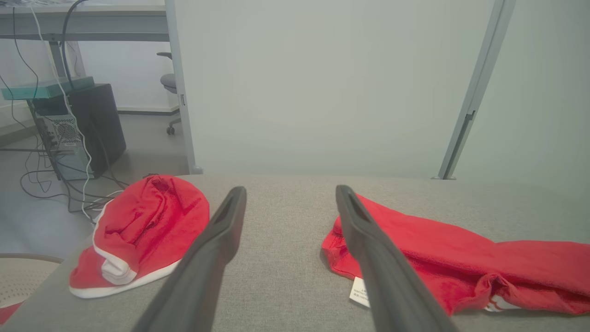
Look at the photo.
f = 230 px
Question: How far into the scene is pixel (506, 41), counting from the camera?
A. 17 cm
B. 69 cm
C. 34 cm
Answer: B

Question: Along the viewing direction, how far away is pixel (506, 305)?
A. 12 cm
B. 25 cm
C. 53 cm
D. 5 cm
Answer: B

Question: In terms of distance to the camera, which is greater: pixel (127, 160) or pixel (153, 239)?
A. pixel (127, 160)
B. pixel (153, 239)
Answer: A

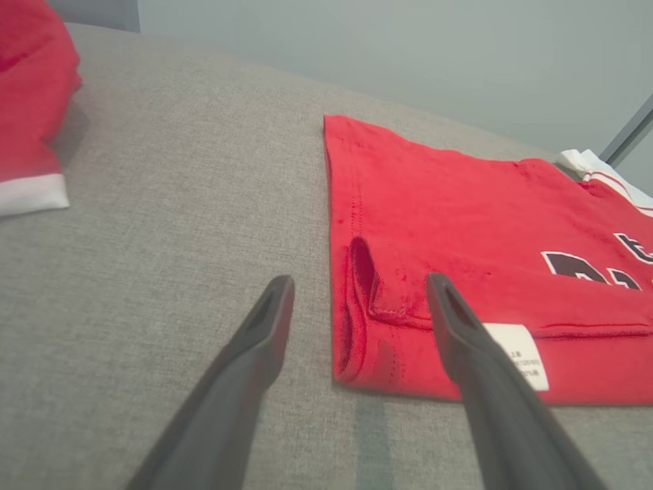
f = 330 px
Question: How far into the scene is pixel (430, 105), counting from the camera?
A. 67 cm
B. 119 cm
Answer: A

Question: Along the viewing direction, how far away is pixel (573, 246)?
A. 22 cm
B. 36 cm
C. 8 cm
D. 13 cm
Answer: A

Question: In terms of distance to the camera, which is greater: pixel (39, 367) or pixel (249, 167)?
A. pixel (249, 167)
B. pixel (39, 367)
Answer: A

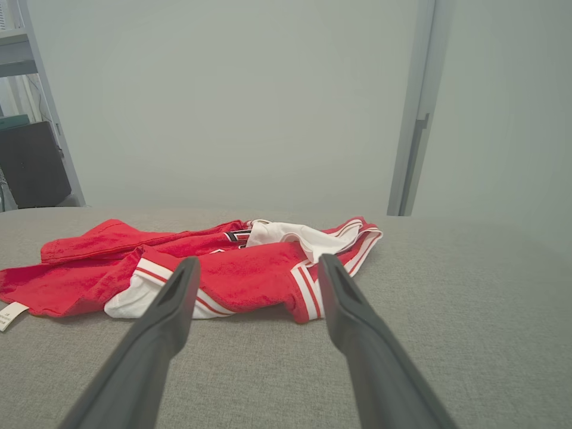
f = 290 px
Question: How far into the scene is pixel (50, 386), counting from the camera?
A. 29 cm
B. 40 cm
C. 20 cm
D. 57 cm
Answer: C

Question: Along the viewing direction, how far away is pixel (479, 126)?
A. 74 cm
B. 141 cm
Answer: A

Question: In terms of distance to the camera, which is greater: pixel (218, 372) or pixel (369, 388)?
A. pixel (369, 388)
B. pixel (218, 372)
Answer: B

